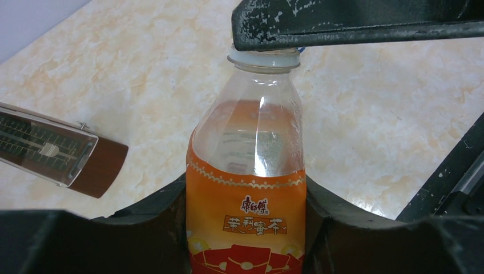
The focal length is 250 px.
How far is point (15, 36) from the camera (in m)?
0.479
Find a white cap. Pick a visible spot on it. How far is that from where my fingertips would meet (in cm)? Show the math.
Where the fingertips would meet: pixel (246, 169), depth ≈ 14.9 cm
White cap: pixel (283, 58), depth ≈ 9.7 cm
Forward = object depth - fingertip depth = 9.7 - 14.9 = -5.2 cm
Right of the fingertips ≈ 1.5 cm
Down from the fingertips ≈ -5.0 cm
Total distance = √(forward² + right² + down²) = √((-5.2)² + 1.5² + (-5.0)²) = 7.4 cm
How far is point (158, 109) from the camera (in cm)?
42.8
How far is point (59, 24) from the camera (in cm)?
51.1
